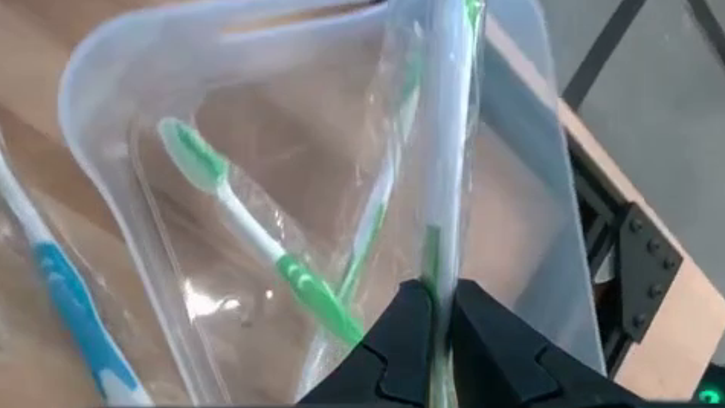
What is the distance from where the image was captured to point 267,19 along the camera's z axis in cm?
19.5

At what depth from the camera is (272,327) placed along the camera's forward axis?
8.27 inches

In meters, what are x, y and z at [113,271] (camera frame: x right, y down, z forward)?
(-0.090, 0.024, 0.184)

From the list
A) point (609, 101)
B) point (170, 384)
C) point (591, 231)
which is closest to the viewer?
point (170, 384)

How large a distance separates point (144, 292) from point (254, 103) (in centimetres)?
8.3

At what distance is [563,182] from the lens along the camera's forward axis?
244mm

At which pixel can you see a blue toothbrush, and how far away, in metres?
(72, 300), 0.177 metres

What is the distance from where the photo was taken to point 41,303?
0.582ft

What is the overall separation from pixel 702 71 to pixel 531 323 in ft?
5.92

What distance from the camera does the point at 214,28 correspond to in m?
0.19

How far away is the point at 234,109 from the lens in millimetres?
195

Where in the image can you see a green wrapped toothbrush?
(444, 121)

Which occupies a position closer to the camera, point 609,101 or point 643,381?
point 643,381

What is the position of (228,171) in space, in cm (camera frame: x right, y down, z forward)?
(-5.2, -1.2, 19.6)

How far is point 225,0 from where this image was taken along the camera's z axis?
7.38 inches

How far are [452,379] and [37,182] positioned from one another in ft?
0.51

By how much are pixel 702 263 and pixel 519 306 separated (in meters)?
1.86

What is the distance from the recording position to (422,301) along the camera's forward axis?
0.297 feet

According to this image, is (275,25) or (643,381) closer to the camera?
(275,25)
